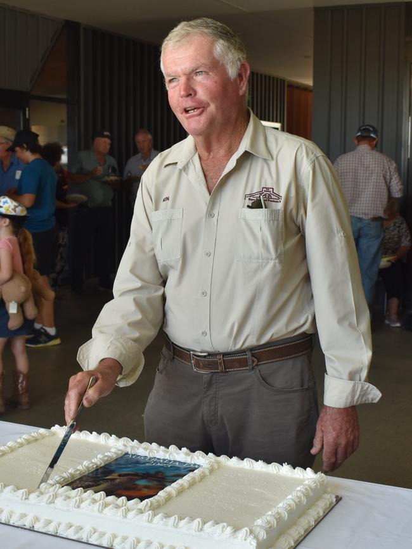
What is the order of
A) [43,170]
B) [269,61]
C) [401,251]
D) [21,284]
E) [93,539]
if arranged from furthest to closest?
[269,61] > [401,251] > [43,170] > [21,284] > [93,539]

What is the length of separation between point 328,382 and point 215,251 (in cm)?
42

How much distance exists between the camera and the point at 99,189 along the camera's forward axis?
27.2ft

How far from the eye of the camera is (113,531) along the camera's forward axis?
1.24 m

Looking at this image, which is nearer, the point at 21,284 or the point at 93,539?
the point at 93,539

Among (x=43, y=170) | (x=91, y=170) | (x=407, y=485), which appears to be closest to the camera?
(x=407, y=485)

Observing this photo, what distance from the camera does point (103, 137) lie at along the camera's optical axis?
8.09m

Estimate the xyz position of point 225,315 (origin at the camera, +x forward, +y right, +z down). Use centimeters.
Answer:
(180, 5, 10)

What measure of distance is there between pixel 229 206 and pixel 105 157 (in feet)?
22.0

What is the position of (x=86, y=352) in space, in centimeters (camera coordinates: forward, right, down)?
(179, -30, 19)

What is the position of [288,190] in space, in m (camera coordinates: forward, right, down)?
(1.77, 0.20, -0.20)

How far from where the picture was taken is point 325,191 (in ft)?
5.72

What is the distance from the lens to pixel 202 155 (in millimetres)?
1882

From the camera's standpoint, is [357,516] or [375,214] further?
[375,214]

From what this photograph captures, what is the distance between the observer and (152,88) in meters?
10.3

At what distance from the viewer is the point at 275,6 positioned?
297 inches

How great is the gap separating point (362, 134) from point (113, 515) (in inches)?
219

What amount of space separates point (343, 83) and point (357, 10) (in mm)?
711

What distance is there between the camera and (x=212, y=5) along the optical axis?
7668 millimetres

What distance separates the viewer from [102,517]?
1.25m

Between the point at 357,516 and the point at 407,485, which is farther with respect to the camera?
the point at 407,485

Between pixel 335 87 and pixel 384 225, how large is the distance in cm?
163

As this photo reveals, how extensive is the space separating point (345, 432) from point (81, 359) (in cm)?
66
